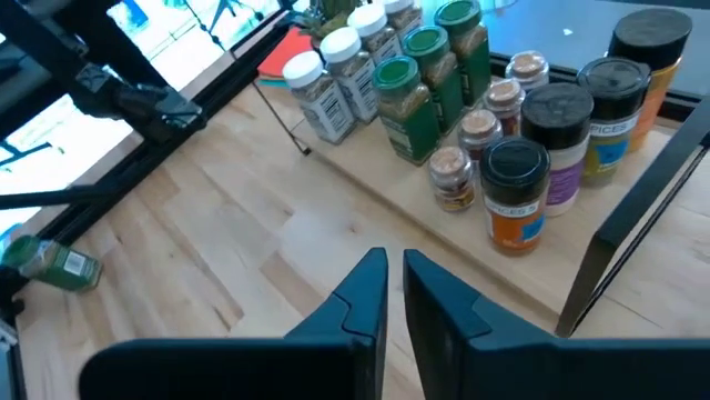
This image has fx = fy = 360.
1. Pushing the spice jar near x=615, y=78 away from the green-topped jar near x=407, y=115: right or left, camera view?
right
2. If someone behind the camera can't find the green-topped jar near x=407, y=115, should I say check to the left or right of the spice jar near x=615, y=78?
left
